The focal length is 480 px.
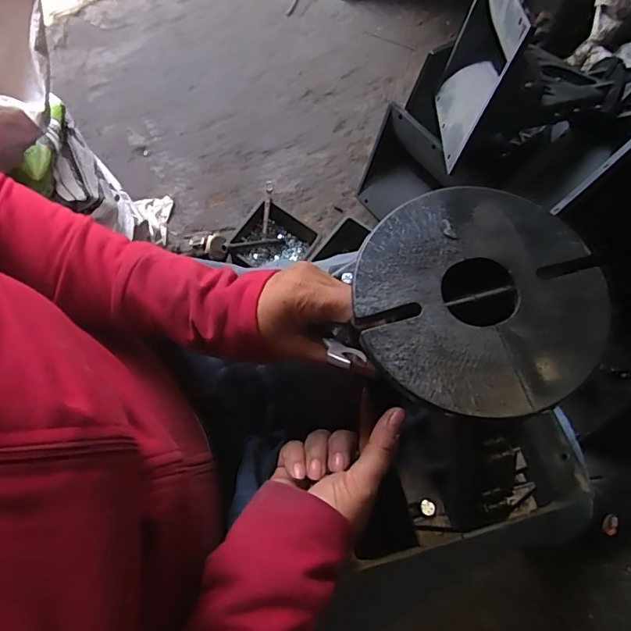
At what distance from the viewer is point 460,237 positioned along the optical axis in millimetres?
239

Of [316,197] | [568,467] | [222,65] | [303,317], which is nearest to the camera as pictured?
[303,317]

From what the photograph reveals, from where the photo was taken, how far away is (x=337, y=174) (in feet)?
3.488

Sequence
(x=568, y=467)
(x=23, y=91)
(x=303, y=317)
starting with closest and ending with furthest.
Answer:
(x=303, y=317) < (x=568, y=467) < (x=23, y=91)

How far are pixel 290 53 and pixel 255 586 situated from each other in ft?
3.902

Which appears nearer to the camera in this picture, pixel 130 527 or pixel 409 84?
pixel 130 527

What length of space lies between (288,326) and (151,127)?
91.4cm

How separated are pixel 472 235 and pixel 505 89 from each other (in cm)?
59.1

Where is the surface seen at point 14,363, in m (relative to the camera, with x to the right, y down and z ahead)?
(-0.131, 0.021, 0.210)

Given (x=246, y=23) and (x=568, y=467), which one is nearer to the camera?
(x=568, y=467)

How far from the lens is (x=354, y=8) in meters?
1.233

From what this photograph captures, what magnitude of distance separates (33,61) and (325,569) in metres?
0.498

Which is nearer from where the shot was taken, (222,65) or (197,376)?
(197,376)

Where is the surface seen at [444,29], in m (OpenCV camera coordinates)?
(0.337, -0.747, 1.258)

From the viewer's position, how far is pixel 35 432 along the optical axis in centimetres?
20.2

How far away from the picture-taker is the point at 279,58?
1.158m

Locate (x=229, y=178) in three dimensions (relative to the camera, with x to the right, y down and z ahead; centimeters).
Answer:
(-18.6, -29.5, 103.9)

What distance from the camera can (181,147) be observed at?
1041 millimetres

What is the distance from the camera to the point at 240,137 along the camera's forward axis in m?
1.067

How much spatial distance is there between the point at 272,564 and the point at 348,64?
3.799 ft

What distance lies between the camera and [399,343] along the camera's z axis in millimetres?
220

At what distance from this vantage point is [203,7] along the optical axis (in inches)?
46.99

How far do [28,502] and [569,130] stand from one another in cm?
92.2
